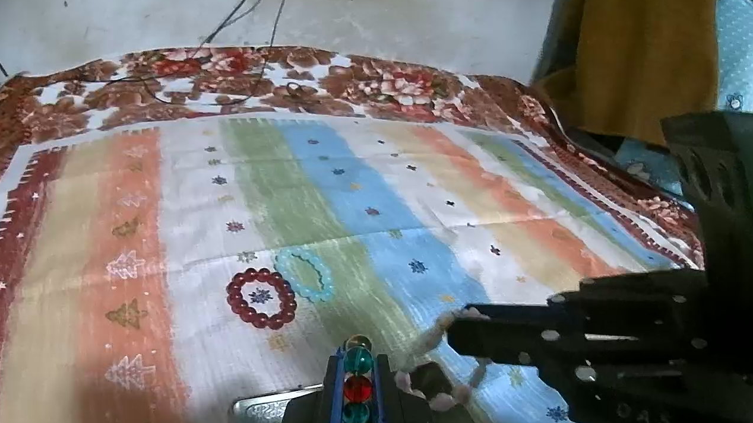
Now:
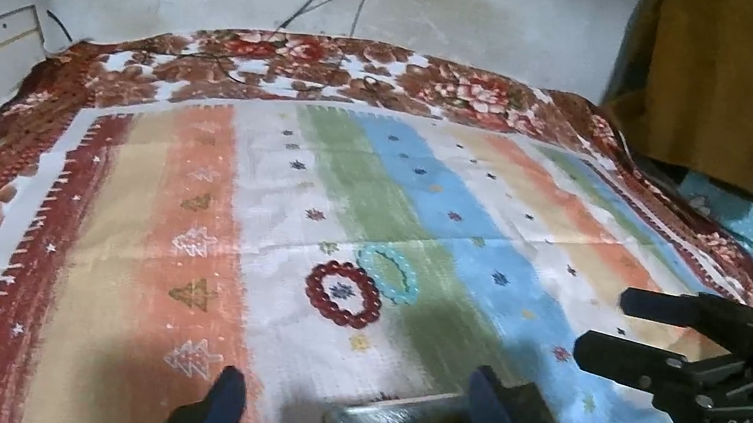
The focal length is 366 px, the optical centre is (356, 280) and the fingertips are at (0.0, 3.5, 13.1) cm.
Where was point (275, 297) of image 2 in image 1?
[199, 308]
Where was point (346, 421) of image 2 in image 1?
[243, 412]
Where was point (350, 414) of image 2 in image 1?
[247, 406]
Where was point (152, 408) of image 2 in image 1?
[98, 421]
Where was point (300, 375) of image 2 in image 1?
[224, 378]
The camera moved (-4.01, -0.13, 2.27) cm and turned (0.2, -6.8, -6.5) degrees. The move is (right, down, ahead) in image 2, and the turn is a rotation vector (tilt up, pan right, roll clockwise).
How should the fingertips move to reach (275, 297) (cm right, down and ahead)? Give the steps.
Same point in image 1: (199, 308)
Lens distortion: too large to triangulate
Depth by eye: about 30.6 cm
Right of the camera: about -6.9 cm
Down from the camera: about 1.5 cm
From the fingertips = (right, down, depth) - fingertips = (-6.9, 1.5, 30.6) - (0.0, 3.5, 13.1) = (-6.9, -2.0, 17.5) cm
If I closed now, would that point be between the fingertips? no
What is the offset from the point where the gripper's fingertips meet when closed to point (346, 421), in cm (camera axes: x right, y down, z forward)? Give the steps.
Same point in image 1: (243, 412)
Lens distortion: too large to triangulate
Depth by eye: about 18.0 cm
Right of the camera: about -0.5 cm
Down from the camera: about 7.4 cm
From the fingertips = (right, down, depth) - fingertips = (-0.5, 7.4, 18.0) - (0.0, 3.5, 13.1) = (-0.5, 3.9, 4.9) cm
If I closed now, would that point be between the fingertips? no
